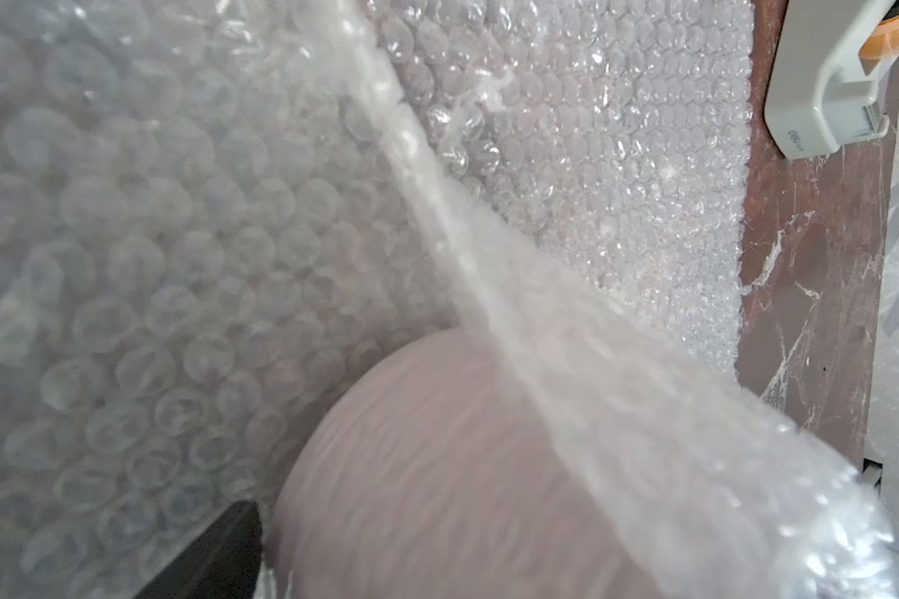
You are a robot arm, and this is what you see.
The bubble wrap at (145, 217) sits 8.5 cm from the gripper's fingertips.
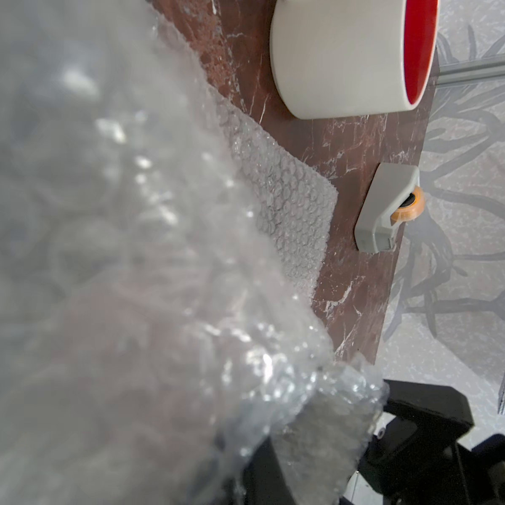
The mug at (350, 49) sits 17.4 cm from the gripper's fingertips.
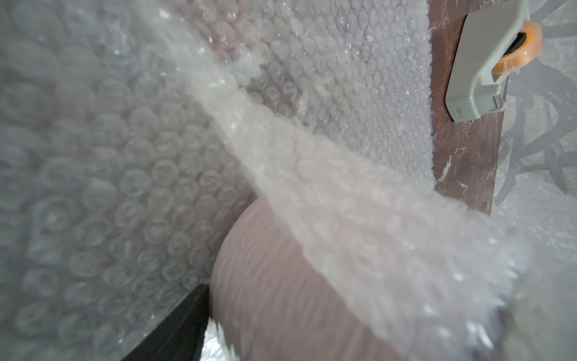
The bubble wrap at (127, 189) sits 8.0 cm from the gripper's fingertips.
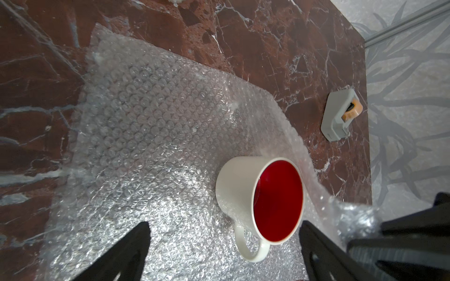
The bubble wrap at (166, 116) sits 14.3 cm from the gripper's fingertips.
